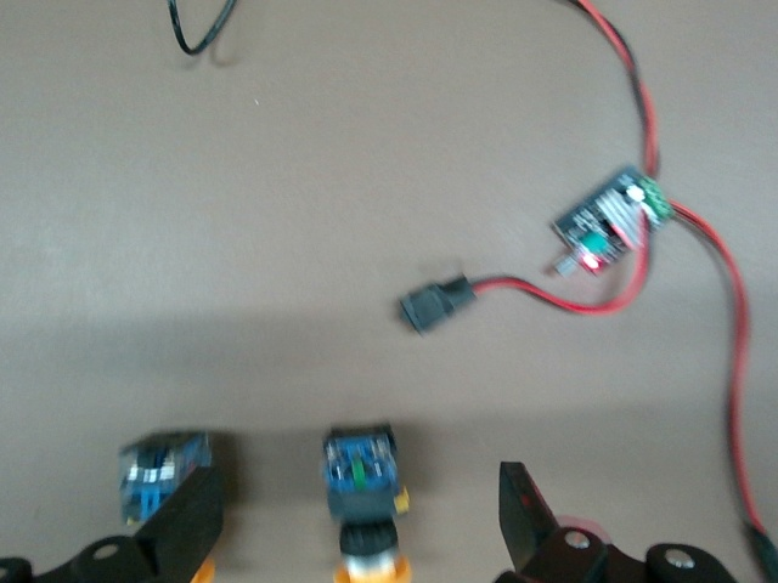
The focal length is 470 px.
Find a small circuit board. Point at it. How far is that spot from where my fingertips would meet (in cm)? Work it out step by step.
Where the fingertips would meet: at (363, 474), depth ≈ 16.4 cm
Small circuit board: at (601, 227), depth ≈ 23.9 cm
Ahead = object depth - fingertip depth = 23.9 - 16.4 = 7.5 cm
Right of the fingertips ≈ 11.6 cm
Down from the fingertips ≈ -9.7 cm
Distance = √(ahead² + right² + down²) = √(7.5² + 11.6² + (-9.7)²) = 16.9 cm
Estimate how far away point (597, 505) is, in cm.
25.1
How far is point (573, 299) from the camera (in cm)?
24.9
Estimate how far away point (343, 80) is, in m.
0.247
